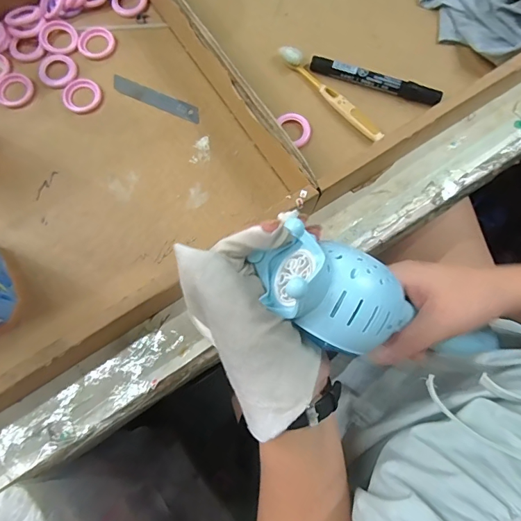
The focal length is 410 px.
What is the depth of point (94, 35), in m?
0.424
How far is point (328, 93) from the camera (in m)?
0.399
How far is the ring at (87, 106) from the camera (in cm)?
40.9
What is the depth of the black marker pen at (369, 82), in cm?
40.8
